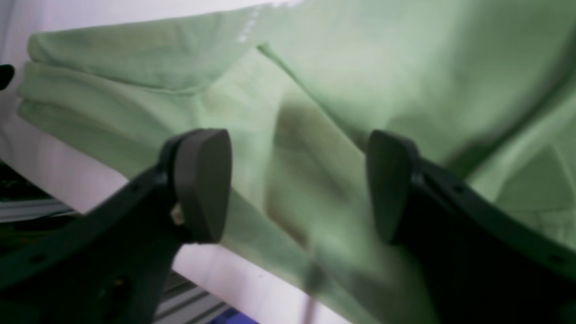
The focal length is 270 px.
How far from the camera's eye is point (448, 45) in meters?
0.141

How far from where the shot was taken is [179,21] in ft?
0.811

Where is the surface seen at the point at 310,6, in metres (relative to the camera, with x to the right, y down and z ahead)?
(0.015, -0.105, 0.182)

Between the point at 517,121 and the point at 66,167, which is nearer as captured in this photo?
the point at 517,121

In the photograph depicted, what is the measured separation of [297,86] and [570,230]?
0.161 meters

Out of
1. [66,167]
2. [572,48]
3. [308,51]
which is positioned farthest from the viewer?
[66,167]

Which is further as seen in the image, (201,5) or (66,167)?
(66,167)

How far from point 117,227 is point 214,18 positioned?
21.2 cm

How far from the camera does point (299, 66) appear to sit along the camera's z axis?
184 mm

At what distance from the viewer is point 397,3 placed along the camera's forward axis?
153 millimetres

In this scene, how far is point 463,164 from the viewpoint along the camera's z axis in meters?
0.135

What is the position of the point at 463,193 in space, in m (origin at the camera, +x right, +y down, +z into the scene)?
(0.045, 0.008, 0.067)

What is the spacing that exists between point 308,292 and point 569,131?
0.529 ft

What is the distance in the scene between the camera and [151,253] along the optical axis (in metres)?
0.076

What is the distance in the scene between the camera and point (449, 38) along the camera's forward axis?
0.141m

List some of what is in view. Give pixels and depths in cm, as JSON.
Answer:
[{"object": "small white printed logo", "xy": [247, 29], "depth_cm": 20.9}]

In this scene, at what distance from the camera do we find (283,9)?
0.633ft

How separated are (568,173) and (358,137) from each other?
97 millimetres
